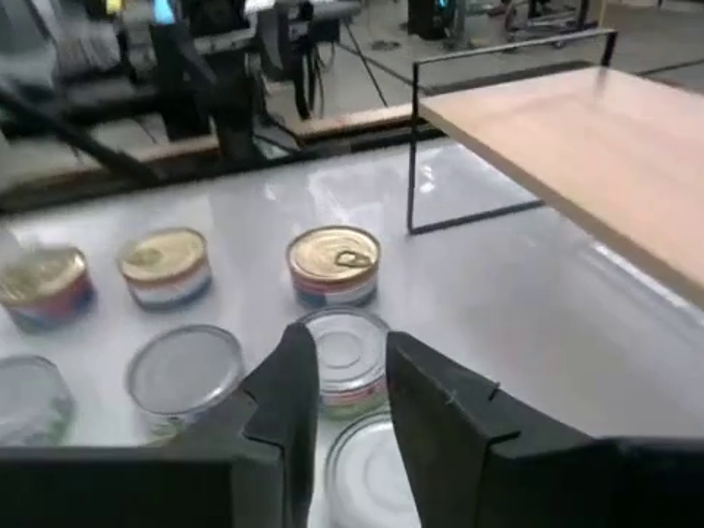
Question: Claim one: the salmon can seen at (163, 263) sits left of the blue-and-red-labelled can seen at (43, 286). Claim two: the salmon can seen at (163, 263) sits right of the blue-and-red-labelled can seen at (43, 286). Which claim is true, the second claim or the first claim?
Answer: the second claim

Question: Using clock directions with 12 straight ahead, is the blue-and-red-labelled can seen at (43, 286) nearer 9 o'clock or 3 o'clock for someone behind the camera facing the same way?
Answer: 9 o'clock

